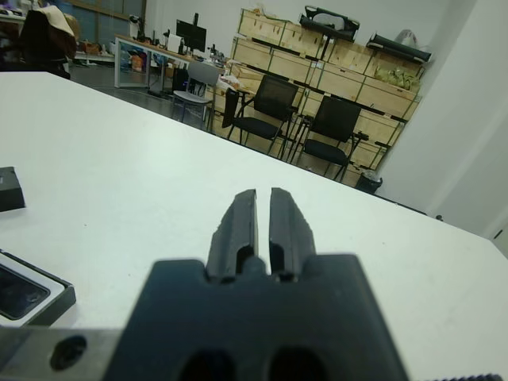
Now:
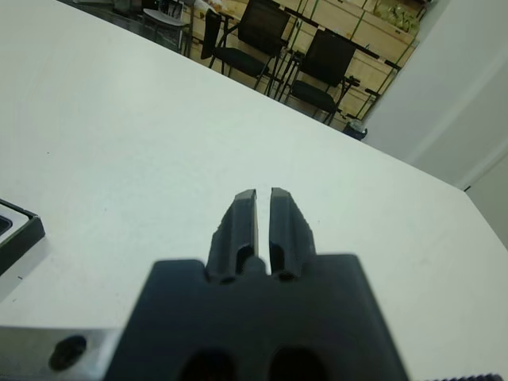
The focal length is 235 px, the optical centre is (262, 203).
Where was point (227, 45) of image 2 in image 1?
[244, 115]
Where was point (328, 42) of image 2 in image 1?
[334, 105]
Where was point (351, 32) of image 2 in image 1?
[355, 95]
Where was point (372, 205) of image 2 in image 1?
[387, 260]
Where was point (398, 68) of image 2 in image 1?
[405, 121]
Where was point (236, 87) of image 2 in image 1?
[249, 154]
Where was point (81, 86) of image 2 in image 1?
[118, 166]
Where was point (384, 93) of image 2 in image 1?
[394, 144]
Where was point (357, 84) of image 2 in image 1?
[366, 138]
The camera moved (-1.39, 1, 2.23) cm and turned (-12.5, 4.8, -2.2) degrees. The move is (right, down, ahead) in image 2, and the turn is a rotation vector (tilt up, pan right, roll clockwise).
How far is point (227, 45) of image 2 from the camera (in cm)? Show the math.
Match in image 1: (244, 115)
Lens distortion: small
Corrected for the turn = (244, 115) rotated by (12.5, -4.8, 2.2) degrees = (226, 48)
Disparity in y = 48 - 45 = 3 px, too small to triangulate
Depth: about 240.5 cm
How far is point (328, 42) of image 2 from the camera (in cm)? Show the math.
Match in image 1: (334, 105)
Lens distortion: small
Corrected for the turn = (334, 105) rotated by (12.5, -4.8, 2.2) degrees = (326, 44)
Disparity in x = 326 - 328 = -2 px, too small to triangulate
Depth: about 219.4 cm
